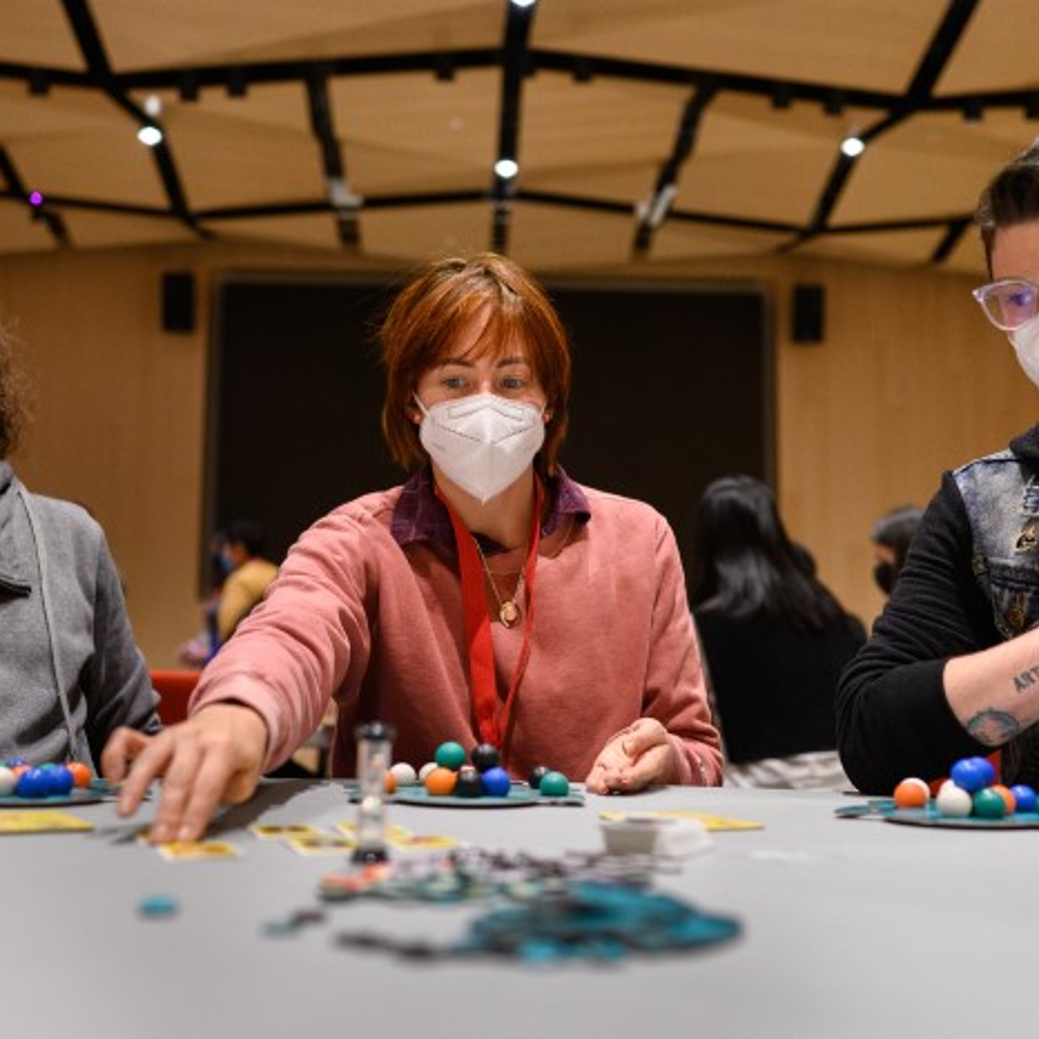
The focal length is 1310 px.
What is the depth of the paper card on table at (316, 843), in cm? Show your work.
Endpoints: (288, 845), (349, 842)
Real size ≈ 5.0 cm
Size in pixels = √((349 − 288)² + (845 − 842)²) = 61 px
Distance = focal length × real size / size in pixels = 1310 × 5.0 / 61 = 107.4 cm
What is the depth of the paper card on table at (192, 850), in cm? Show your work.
Endpoints: (158, 852), (235, 848)
Real size ≈ 6.2 cm
Size in pixels = √((235 − 158)² + (852 − 848)²) = 77 px
Distance = focal length × real size / size in pixels = 1310 × 6.2 / 77 = 105.5 cm
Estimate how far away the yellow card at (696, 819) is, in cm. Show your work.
Endpoints: (605, 813), (762, 829)
Real size ≈ 15.8 cm
Size in pixels = √((762 − 605)² + (829 − 813)²) = 158 px
Distance = focal length × real size / size in pixels = 1310 × 15.8 / 158 = 131.0 cm
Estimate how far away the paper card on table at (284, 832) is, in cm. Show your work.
Endpoints: (250, 831), (318, 831)
Real size ≈ 6.0 cm
Size in pixels = 318 − 250 = 68 px
Distance = focal length × real size / size in pixels = 1310 × 6.0 / 68 = 115.6 cm
